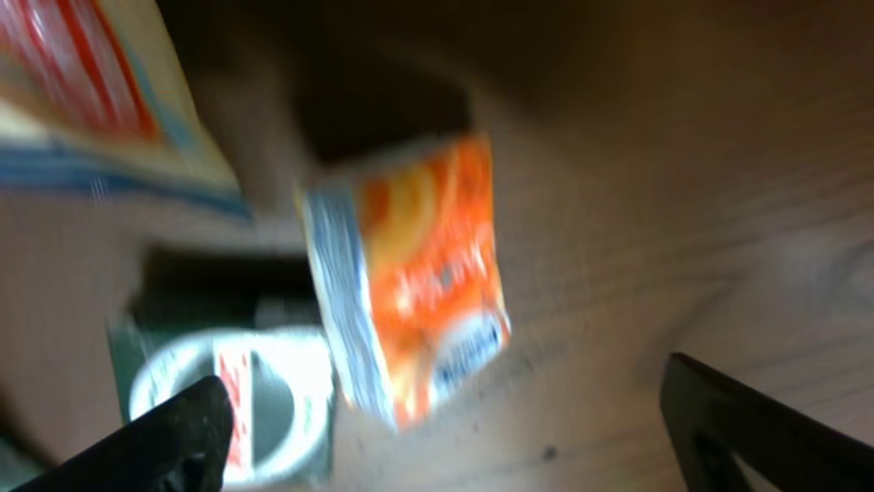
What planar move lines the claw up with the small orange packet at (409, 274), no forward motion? Left 0.6 centimeters and up 1.6 centimeters
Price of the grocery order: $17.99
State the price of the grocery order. $17.99
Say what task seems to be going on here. Picking up packaged items from a table
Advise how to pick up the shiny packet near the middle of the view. Grip it gently by its opposite sides so the wrapper isn't crushed or torn.
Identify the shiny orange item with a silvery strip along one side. It is a small, glossy packet with printed packaging.
